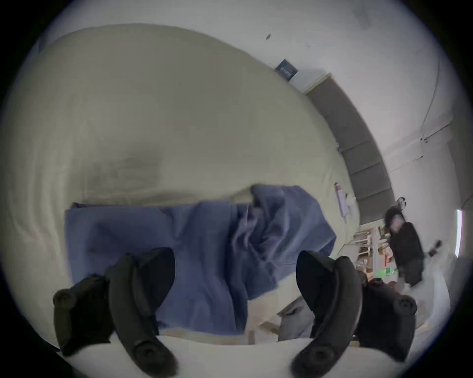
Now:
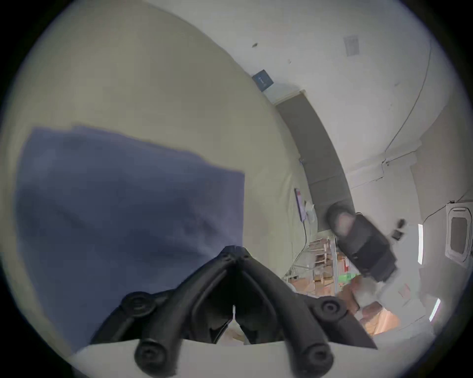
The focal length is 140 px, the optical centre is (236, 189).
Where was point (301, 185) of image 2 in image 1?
[341, 178]
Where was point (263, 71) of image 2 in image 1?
[285, 60]
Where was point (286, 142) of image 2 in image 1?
[322, 133]
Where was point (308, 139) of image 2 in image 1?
[344, 126]
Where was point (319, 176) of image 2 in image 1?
[359, 165]
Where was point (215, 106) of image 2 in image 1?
[248, 120]
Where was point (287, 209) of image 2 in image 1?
[328, 209]
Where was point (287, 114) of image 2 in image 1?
[318, 101]
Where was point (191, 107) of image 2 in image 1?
[224, 131]
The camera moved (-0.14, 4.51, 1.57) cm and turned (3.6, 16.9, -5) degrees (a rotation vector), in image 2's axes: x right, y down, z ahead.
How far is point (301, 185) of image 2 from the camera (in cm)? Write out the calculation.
Same point in image 1: (341, 178)
Lens distortion: too large to triangulate
Estimated depth: about 72.9 cm
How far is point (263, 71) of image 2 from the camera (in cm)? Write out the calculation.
Same point in image 1: (285, 60)
Lens distortion: too large to triangulate
Estimated depth: about 81.2 cm
